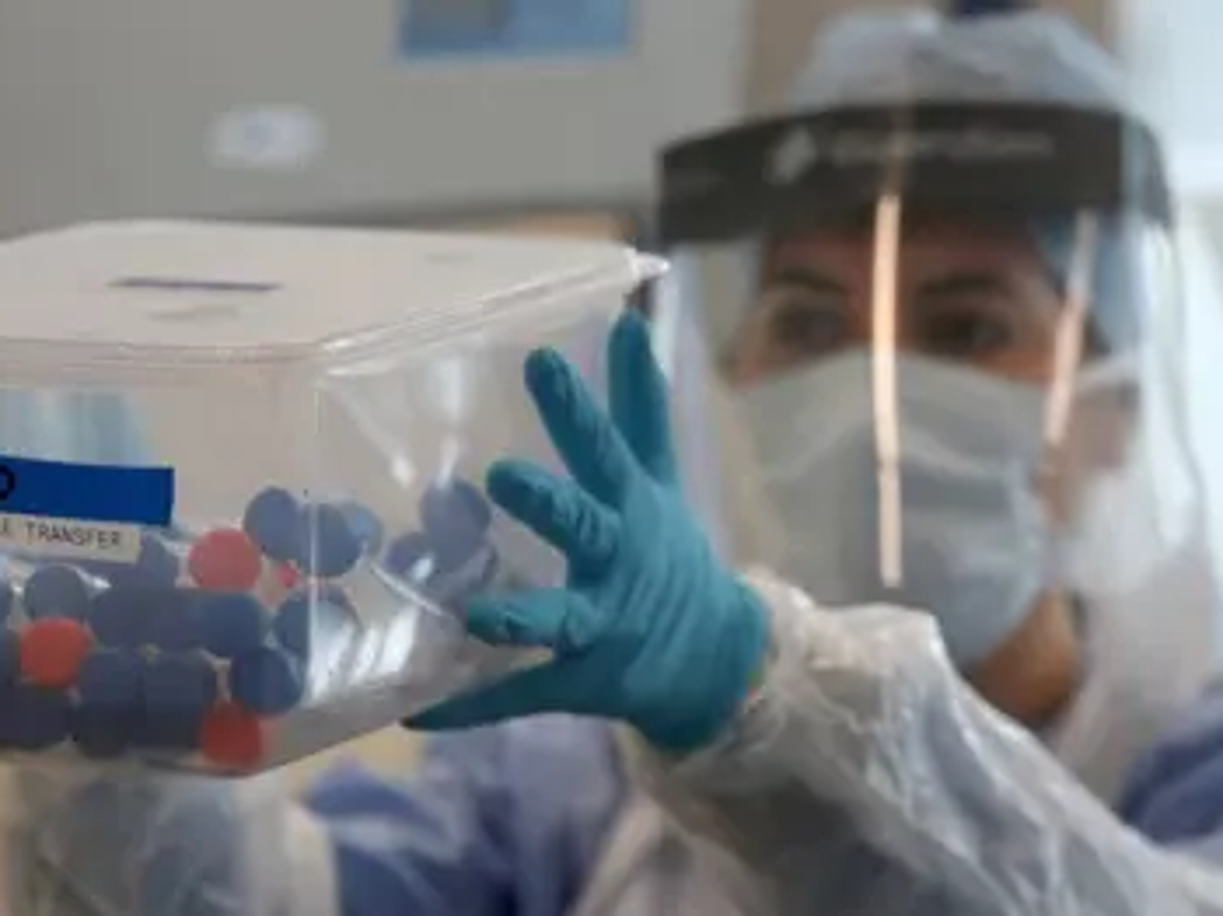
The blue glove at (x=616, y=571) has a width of 0.09 m.
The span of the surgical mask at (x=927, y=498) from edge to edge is 0.16 m.
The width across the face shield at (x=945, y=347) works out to 0.24 m.
